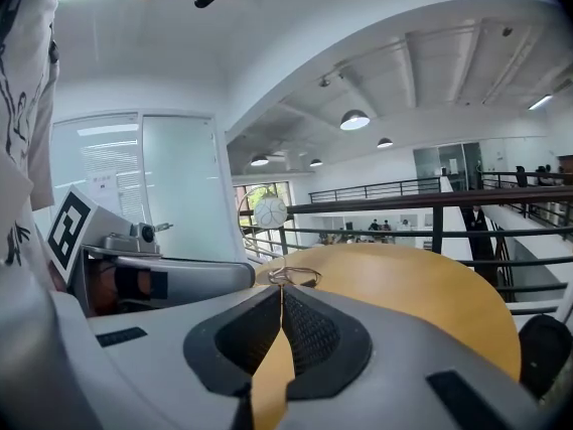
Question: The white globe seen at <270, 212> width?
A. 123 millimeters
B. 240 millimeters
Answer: A

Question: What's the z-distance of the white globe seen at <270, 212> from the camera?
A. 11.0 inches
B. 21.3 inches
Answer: B

